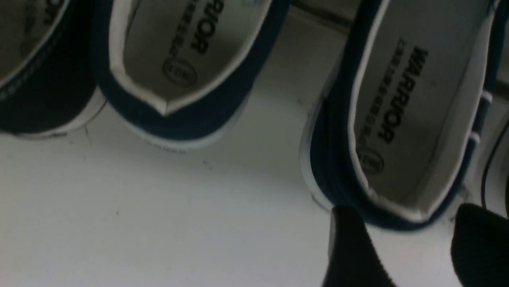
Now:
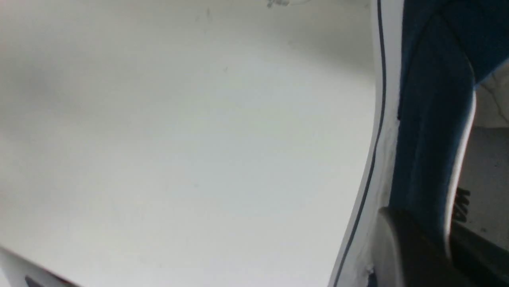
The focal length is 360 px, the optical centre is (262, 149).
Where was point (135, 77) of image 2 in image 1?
out of view
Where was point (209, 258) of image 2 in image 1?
out of view
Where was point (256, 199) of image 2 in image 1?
out of view
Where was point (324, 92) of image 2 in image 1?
[258, 211]
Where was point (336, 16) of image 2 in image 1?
[262, 111]
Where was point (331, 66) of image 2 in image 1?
[263, 176]
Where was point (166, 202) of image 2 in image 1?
out of view
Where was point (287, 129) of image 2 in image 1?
[215, 267]
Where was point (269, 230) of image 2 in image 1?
out of view
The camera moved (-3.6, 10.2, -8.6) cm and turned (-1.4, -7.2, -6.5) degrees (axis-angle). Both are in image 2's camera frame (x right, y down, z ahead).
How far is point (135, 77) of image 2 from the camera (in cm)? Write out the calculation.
Match in image 1: out of view, so can't triangulate
Depth ≈ 37.5 cm
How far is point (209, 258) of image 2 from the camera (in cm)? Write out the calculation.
Match in image 1: out of view, so can't triangulate
Depth ≈ 36.7 cm
